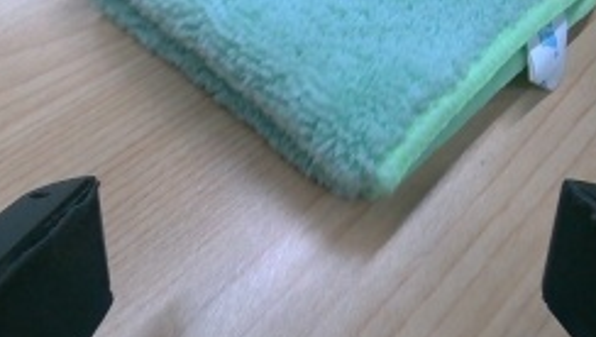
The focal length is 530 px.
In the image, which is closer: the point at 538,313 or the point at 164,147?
the point at 538,313

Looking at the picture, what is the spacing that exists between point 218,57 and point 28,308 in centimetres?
8.5

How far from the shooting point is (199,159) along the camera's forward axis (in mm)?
147

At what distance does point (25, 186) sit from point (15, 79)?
3.8 cm

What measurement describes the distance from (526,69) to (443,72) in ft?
0.157

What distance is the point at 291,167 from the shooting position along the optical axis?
14.7cm

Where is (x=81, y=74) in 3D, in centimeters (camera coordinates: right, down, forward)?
(-6.5, -2.8, 16.0)

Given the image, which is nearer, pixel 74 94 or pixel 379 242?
pixel 379 242

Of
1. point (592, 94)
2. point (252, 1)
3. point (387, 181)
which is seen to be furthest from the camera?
point (592, 94)

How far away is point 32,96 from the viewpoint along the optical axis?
0.156m

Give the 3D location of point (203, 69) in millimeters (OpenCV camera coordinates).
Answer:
(-27, -28, 152)

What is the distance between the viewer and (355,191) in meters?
0.134

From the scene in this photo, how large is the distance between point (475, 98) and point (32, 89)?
0.413 feet

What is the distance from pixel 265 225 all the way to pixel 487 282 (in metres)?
0.058

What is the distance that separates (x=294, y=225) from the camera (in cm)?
13.8

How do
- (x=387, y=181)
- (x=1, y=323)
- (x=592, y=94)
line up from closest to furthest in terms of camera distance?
(x=1, y=323), (x=387, y=181), (x=592, y=94)

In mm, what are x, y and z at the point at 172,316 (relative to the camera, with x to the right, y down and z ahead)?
(-30, 35, 124)

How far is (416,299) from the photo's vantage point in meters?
0.129

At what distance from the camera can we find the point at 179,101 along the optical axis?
0.157 m

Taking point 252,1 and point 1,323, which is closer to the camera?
point 1,323

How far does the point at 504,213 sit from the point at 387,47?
0.054m

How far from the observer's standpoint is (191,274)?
0.130 m

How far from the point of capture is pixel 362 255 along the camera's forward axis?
134 mm
